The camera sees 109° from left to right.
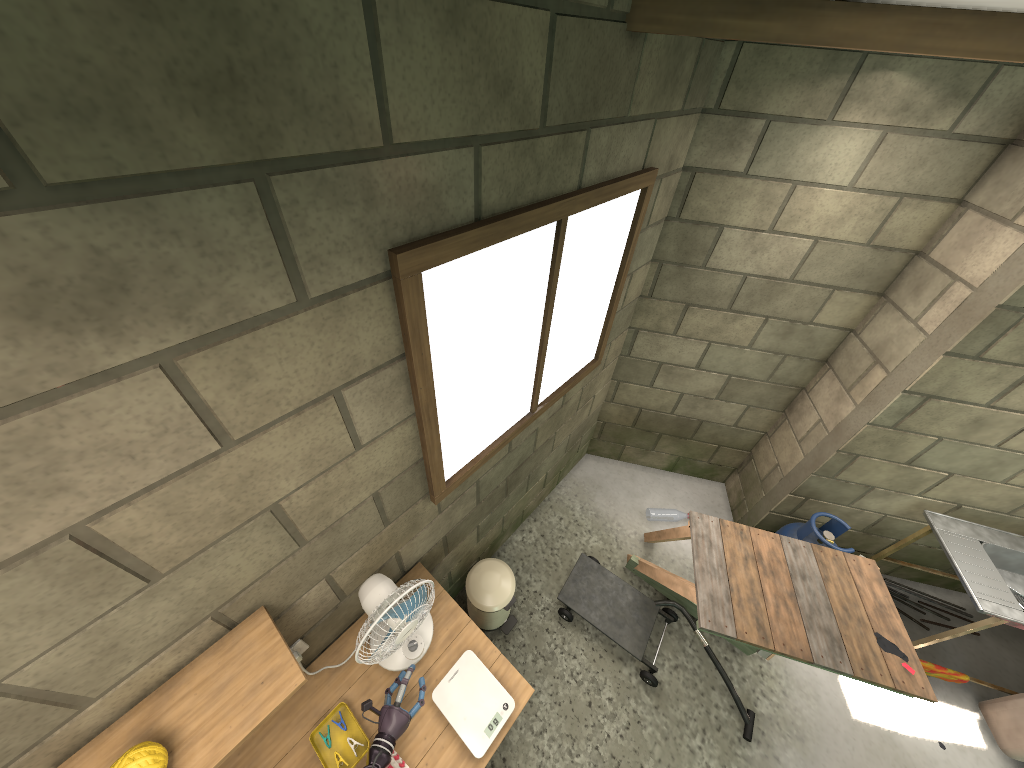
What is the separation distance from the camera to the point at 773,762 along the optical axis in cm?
168.4

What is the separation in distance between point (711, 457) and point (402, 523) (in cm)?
228.4

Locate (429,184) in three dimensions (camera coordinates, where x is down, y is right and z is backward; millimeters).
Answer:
(-368, -152, -673)

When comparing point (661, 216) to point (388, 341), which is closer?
point (388, 341)

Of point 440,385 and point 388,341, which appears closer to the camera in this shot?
point 388,341

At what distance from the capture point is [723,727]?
176.1 cm

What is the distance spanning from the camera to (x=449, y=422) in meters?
1.116

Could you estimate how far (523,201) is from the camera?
0.888 metres

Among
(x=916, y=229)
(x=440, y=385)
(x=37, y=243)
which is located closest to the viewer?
(x=37, y=243)

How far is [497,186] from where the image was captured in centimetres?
80.1

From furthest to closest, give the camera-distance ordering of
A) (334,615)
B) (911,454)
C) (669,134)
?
(911,454)
(669,134)
(334,615)

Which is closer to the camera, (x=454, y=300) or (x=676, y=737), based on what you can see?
(x=454, y=300)

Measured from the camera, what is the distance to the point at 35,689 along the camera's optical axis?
23.23 inches

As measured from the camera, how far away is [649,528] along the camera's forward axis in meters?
2.476

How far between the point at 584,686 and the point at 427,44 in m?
2.460

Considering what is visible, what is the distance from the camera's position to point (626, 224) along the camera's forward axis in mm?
1370

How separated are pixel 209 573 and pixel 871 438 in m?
2.449

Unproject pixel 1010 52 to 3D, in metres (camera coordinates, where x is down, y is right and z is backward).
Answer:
(-0.692, 1.041, -0.763)

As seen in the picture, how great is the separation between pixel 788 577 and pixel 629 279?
1.461 meters

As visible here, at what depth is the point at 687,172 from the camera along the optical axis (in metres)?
1.537

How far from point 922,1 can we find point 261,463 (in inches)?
61.24

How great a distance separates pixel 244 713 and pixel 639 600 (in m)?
1.878

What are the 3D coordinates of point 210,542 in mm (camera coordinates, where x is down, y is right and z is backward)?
(302, -574, -696)
